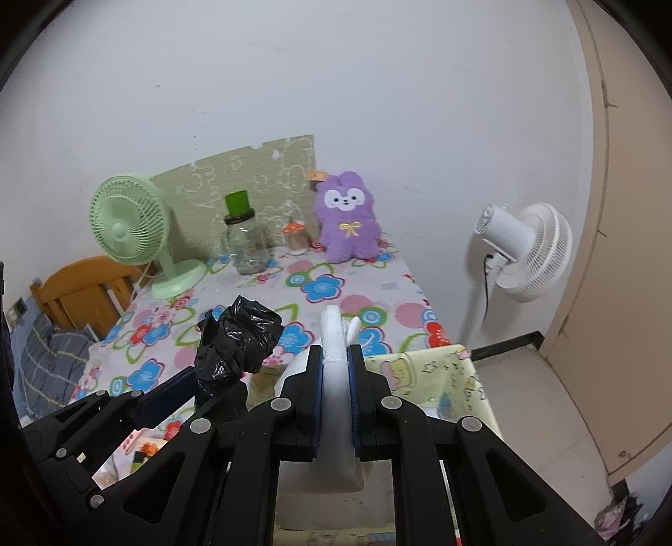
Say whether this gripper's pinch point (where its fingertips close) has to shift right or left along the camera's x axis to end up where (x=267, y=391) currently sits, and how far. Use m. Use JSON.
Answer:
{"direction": "left", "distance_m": 0.062}

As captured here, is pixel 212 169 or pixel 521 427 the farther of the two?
pixel 521 427

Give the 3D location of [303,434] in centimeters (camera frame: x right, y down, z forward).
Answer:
(-0.9, 4.4, 6.9)

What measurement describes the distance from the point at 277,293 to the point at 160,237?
0.289m

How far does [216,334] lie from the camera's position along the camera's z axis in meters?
0.142

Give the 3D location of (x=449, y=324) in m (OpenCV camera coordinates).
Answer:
(0.445, 0.138, 0.921)

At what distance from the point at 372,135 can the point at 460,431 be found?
65.2 cm

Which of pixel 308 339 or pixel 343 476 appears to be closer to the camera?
pixel 343 476

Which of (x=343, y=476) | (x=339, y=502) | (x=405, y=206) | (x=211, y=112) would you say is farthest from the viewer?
(x=405, y=206)

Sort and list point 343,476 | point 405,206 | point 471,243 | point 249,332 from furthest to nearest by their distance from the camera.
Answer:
point 471,243 → point 405,206 → point 249,332 → point 343,476

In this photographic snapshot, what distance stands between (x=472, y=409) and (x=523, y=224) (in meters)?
0.587

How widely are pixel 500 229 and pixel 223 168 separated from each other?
71.2cm

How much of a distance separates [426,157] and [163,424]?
790 millimetres

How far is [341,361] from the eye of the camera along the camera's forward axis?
0.105 metres

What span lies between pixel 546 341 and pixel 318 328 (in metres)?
1.274

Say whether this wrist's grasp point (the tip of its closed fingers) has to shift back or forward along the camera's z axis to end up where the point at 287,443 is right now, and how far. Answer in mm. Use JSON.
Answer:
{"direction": "back", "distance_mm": 64}

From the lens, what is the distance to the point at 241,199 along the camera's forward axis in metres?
0.501

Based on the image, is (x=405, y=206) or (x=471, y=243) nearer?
(x=405, y=206)

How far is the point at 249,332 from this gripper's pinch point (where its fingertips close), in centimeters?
5.6

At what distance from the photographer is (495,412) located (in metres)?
0.867

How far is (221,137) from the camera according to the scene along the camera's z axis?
52.4 centimetres

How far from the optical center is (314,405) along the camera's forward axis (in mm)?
78

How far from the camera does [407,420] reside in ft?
0.227

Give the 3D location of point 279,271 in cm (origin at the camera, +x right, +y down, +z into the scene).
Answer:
(-12.3, -3.7, 57.5)

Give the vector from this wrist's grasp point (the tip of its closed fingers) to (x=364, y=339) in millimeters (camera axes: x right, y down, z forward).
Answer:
(44, 39, 243)

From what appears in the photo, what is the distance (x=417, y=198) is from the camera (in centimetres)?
65.3

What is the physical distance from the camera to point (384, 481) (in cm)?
18.7
